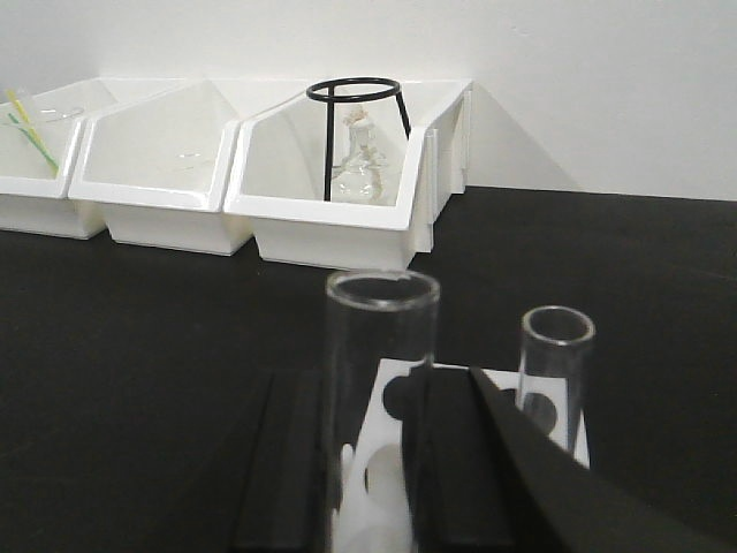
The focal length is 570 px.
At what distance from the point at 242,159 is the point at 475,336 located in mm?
233

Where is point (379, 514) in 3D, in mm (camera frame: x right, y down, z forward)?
(2, 46, 103)

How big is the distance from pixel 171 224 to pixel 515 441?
470 mm

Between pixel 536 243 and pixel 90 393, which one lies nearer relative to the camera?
pixel 90 393

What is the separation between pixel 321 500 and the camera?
8.3cm

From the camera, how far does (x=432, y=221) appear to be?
47.5 cm

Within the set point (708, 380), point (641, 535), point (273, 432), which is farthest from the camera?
point (708, 380)

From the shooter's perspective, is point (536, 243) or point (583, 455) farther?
point (536, 243)

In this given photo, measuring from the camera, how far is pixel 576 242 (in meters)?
0.496

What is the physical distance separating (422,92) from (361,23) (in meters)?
0.095

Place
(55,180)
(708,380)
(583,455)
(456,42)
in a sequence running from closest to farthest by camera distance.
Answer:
(583,455) → (708,380) → (55,180) → (456,42)

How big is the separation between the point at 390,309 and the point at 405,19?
0.535 m

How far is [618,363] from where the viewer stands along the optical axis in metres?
0.352

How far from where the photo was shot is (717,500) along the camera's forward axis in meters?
0.264

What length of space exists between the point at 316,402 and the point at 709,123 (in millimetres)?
557

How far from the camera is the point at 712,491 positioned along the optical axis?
10.56 inches

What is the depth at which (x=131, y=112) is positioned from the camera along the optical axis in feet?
1.826

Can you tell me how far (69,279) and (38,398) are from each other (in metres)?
0.163

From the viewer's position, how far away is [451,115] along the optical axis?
0.518 meters

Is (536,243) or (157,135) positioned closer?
(536,243)

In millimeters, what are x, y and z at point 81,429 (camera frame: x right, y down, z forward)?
(-162, 96, 326)

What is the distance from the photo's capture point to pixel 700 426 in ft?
0.996

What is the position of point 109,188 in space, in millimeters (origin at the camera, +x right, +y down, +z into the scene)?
(-224, -61, 498)
